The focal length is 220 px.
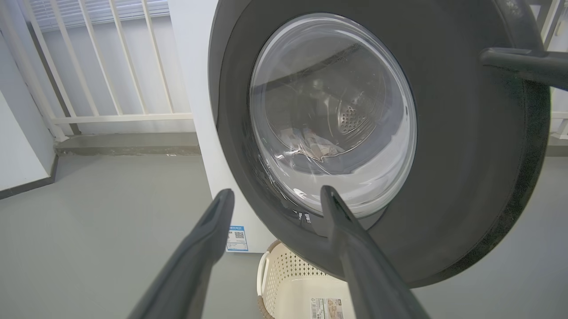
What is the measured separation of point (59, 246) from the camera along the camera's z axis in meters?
0.703

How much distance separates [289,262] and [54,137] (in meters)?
1.544

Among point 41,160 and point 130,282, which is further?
point 41,160

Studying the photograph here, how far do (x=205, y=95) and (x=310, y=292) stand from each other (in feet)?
1.782

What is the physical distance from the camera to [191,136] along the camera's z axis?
1.191 m

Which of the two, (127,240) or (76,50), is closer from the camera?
(127,240)

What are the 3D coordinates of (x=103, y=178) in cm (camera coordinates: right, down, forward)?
(-89.6, 11.9, 105.1)

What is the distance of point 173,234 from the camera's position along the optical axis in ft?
2.446

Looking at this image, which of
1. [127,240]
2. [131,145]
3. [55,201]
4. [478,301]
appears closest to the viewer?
[478,301]

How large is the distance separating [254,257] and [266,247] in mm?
63

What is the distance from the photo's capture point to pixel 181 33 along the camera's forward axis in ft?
1.248

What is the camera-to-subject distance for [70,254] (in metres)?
0.674

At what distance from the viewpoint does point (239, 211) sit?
56.9cm

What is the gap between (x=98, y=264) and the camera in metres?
0.640

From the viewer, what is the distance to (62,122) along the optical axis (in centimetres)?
117.2

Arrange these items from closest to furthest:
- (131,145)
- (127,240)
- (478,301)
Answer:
(478,301) < (127,240) < (131,145)

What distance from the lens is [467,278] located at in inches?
21.35

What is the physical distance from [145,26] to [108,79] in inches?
13.04

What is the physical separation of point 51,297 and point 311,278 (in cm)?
71.6

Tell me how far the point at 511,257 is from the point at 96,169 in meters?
1.774

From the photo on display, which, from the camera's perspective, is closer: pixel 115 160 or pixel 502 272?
pixel 502 272

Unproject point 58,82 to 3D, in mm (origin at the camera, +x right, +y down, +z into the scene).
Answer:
(-1184, -387, 1071)

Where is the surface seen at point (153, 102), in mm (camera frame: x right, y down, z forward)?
(-669, -276, 1104)
